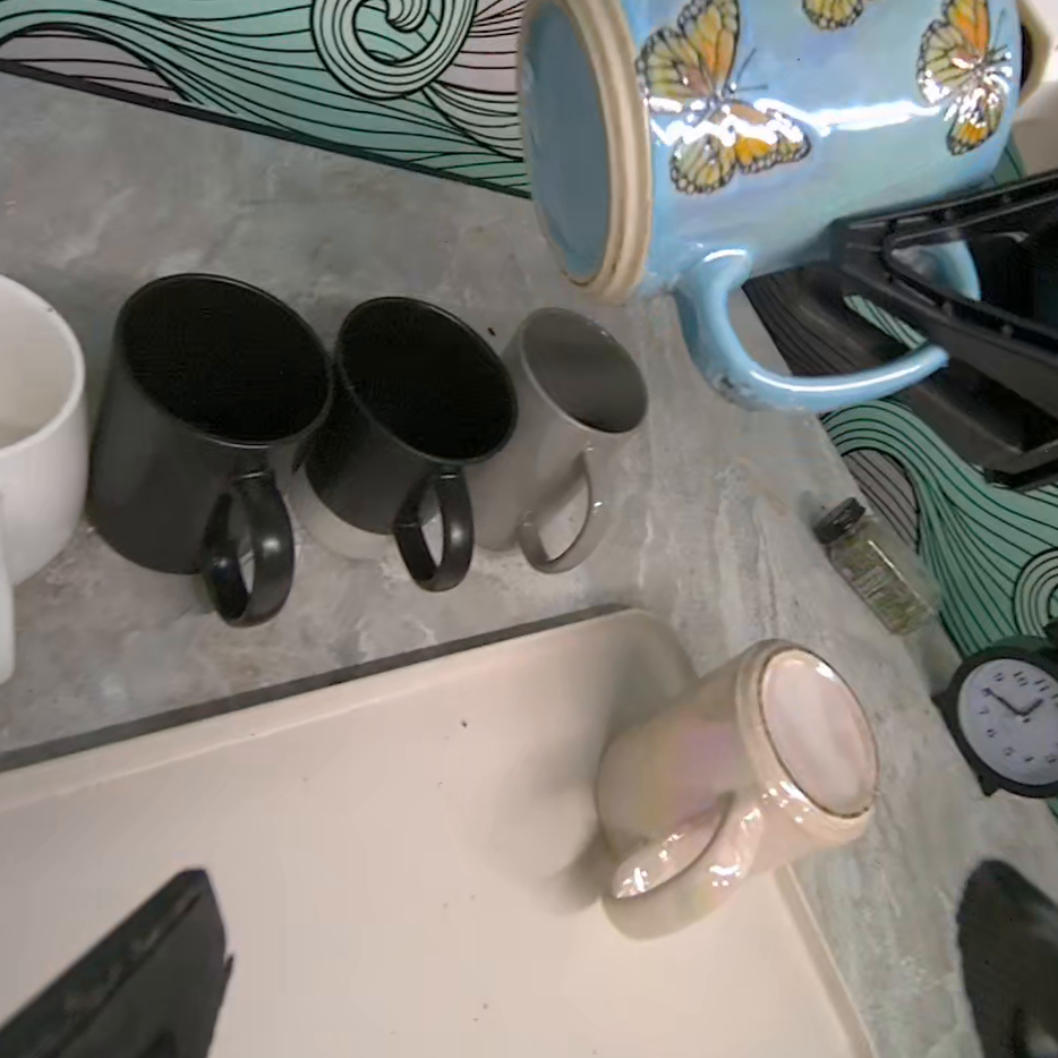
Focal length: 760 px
[request] in the frame, does the beige tray at (282,882) sit left or right of the blue butterfly mug at (788,104)?
[reply] Left
[request] For the pink mug at (741,775), the stationary target, which direction must the beige tray at (282,882) be moved horizontally in the image?
[reply] Right
[request] The clock stays where it is. Does the blue butterfly mug at (788,104) need to be moved left or right to reach it?
[reply] Right
